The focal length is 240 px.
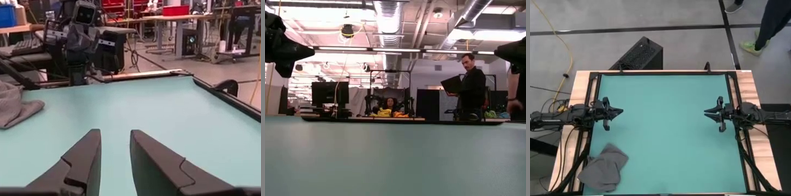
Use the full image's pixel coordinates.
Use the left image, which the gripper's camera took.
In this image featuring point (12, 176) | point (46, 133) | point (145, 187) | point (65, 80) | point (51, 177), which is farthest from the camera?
point (65, 80)

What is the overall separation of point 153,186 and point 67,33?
1.765ft

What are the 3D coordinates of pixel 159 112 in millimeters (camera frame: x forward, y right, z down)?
(599, 68, 36)

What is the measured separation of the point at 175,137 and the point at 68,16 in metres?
0.41

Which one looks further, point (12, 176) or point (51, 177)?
point (12, 176)

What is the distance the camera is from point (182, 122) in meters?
0.55

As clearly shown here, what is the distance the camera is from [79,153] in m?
0.08

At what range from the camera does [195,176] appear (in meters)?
0.07

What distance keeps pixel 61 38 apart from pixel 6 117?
0.24 m

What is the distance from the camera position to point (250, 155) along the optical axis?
16.77 inches

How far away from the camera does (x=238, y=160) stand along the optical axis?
0.41 m

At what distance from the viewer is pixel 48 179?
0.193ft

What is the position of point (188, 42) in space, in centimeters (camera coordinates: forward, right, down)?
(446.2, 100.5, -99.9)

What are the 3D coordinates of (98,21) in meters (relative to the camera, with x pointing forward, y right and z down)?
(0.622, -0.086, -0.202)

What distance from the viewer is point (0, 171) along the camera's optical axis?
365 mm

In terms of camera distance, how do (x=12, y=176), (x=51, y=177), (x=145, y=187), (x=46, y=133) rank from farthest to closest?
1. (x=46, y=133)
2. (x=12, y=176)
3. (x=145, y=187)
4. (x=51, y=177)

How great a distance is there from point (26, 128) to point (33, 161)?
0.14m

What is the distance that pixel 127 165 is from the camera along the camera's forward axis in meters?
0.39

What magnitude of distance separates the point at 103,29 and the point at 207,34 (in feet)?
14.54

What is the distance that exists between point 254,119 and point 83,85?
50.2 cm

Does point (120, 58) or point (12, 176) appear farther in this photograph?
point (120, 58)

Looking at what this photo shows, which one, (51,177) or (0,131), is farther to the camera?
(0,131)

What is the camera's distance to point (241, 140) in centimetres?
47.4
